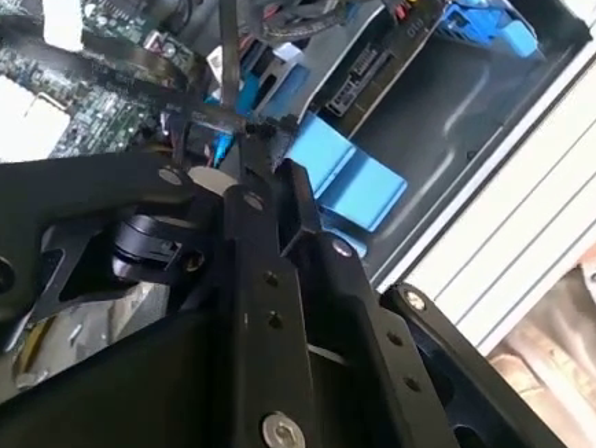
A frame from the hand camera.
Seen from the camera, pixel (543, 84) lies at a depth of 22 cm.
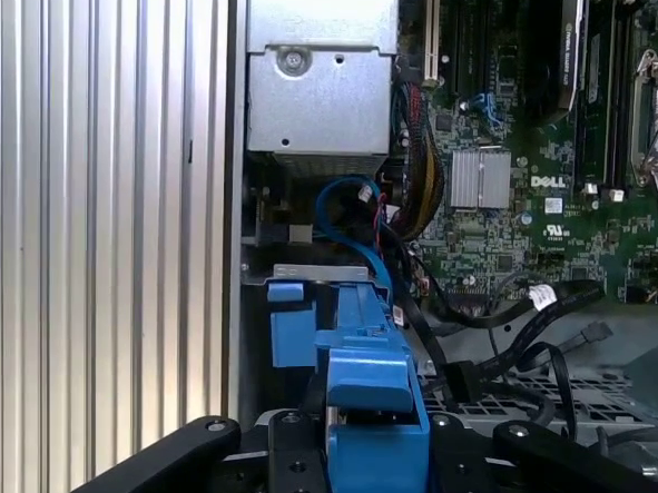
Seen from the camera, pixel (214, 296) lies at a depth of 36 cm.
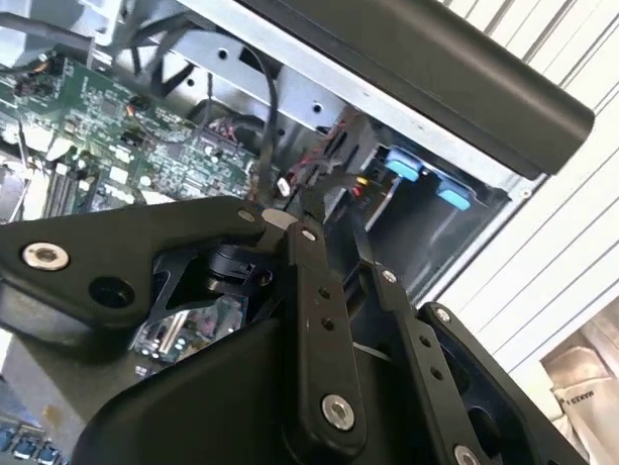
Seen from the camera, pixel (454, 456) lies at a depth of 7 cm.
